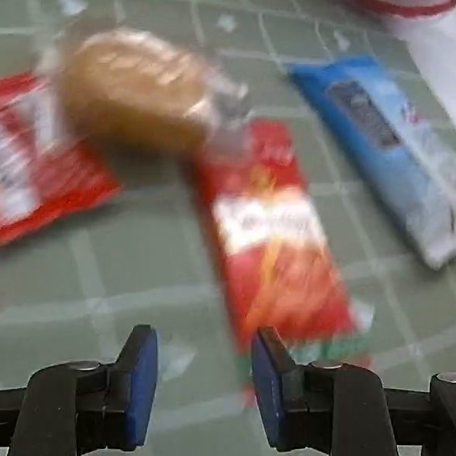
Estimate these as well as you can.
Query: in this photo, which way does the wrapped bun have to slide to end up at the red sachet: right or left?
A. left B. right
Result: A
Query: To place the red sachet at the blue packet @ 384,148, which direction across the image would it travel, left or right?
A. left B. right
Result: B
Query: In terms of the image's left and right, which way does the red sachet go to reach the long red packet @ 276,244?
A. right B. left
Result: A
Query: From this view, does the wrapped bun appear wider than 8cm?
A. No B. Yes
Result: A
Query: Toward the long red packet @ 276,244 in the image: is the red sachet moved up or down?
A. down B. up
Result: A
